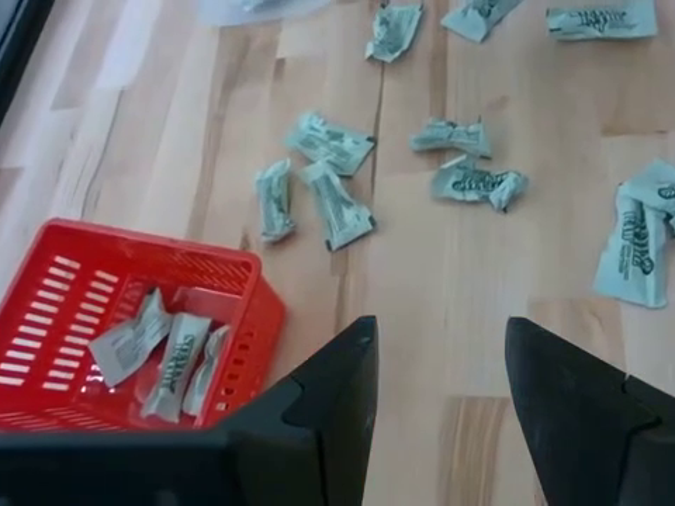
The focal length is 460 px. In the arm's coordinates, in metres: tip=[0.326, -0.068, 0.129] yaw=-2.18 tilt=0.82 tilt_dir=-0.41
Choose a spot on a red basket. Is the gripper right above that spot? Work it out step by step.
Red basket: at (30, 388)
Going straight down, the gripper lands at: (477, 407)
Gap right in the image ≈ -0.249 m
Gap up in the image ≈ 0.013 m
Image right, in the arm's axes = (cos(yaw), sin(yaw)) = (cos(-2.18), sin(-2.18)) = (-0.572, -0.820)
Image up, in the arm's axes = (-sin(yaw), cos(yaw)) = (0.820, -0.572)
Move = gap right * image right + gap up * image up = -0.249 * (-0.572, -0.820) + 0.013 * (0.820, -0.572) = (0.153, 0.197) m
Goal = tip + move = (0.326, -0.068) + (0.153, 0.197) = (0.479, 0.129) m
Length of the move = sqrt(0.153^2 + 0.197^2) = 0.249 m
Lined up (within 0.02 m)? 0.249 >= 0.02, so no
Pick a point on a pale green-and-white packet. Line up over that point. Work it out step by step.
Pale green-and-white packet: at (395, 21)
Going straight down, the gripper lands at: (477, 407)
Gap right in the image ≈ -0.037 m
Gap up in the image ≈ 0.254 m
Image right, in the arm's axes = (cos(yaw), sin(yaw)) = (cos(-2.18), sin(-2.18)) = (-0.572, -0.820)
Image up, in the arm's axes = (-sin(yaw), cos(yaw)) = (0.820, -0.572)
Move = gap right * image right + gap up * image up = -0.037 * (-0.572, -0.820) + 0.254 * (0.820, -0.572) = (0.229, -0.115) m
Goal = tip + move = (0.326, -0.068) + (0.229, -0.115) = (0.555, -0.183) m
Length of the move = sqrt(0.229^2 + (-0.115)^2) = 0.256 m
Lined up before moving (within 0.02 m)? 0.256 >= 0.02, so no
